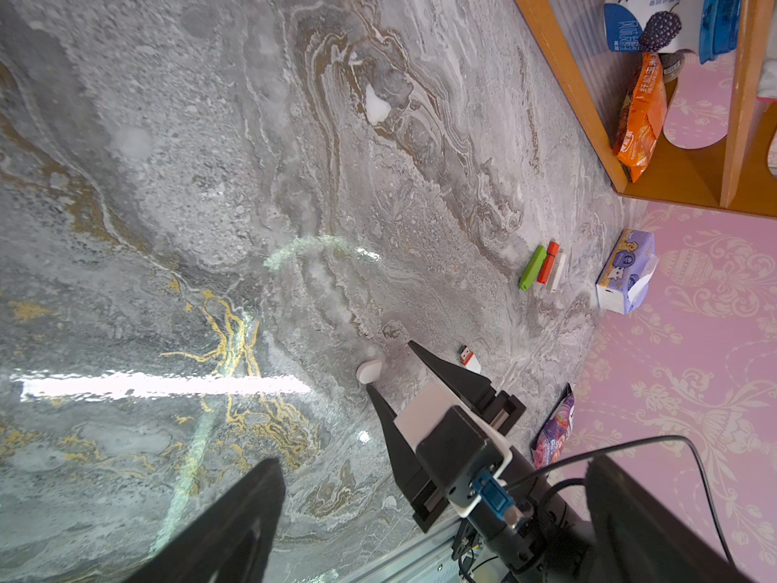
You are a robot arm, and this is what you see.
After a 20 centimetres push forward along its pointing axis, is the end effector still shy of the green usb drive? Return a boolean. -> True
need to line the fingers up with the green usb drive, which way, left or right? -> Right
